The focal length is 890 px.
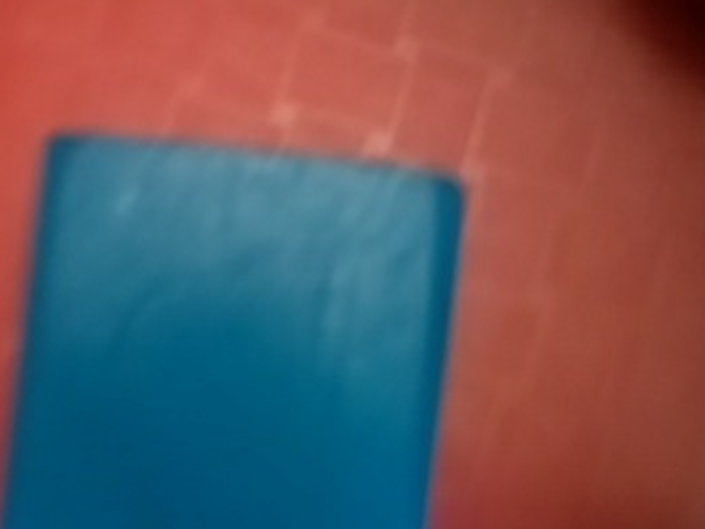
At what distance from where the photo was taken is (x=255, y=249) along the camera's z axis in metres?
0.072

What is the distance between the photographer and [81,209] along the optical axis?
2.75 inches

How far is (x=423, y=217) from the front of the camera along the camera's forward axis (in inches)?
2.95

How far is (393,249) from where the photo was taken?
0.074 metres

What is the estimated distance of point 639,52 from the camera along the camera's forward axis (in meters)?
0.108
